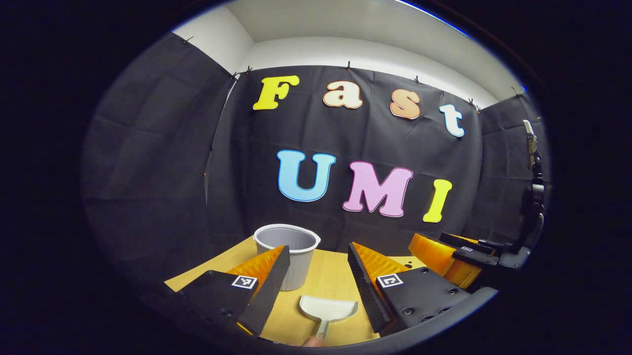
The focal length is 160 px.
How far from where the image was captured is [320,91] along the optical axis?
82.0 cm

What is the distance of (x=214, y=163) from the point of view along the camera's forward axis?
0.843 metres

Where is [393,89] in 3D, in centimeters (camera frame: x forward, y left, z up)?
(74.7, -49.2, 64.5)

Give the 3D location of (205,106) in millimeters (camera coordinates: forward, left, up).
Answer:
(723, 702, 536)

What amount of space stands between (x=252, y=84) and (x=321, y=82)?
0.506 meters

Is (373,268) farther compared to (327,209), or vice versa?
(327,209)

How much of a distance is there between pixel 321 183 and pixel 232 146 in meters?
0.621

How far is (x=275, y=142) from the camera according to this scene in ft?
2.777

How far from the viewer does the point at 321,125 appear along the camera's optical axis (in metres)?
0.816

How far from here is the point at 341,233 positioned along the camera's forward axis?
0.774 m

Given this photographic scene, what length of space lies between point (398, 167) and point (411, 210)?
27.0cm

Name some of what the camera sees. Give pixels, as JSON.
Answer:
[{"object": "white wall", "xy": [366, 50]}]

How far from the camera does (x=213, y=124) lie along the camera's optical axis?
820mm

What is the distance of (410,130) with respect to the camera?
2.385 ft

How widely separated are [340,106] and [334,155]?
0.333m

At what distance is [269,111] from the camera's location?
0.855 m
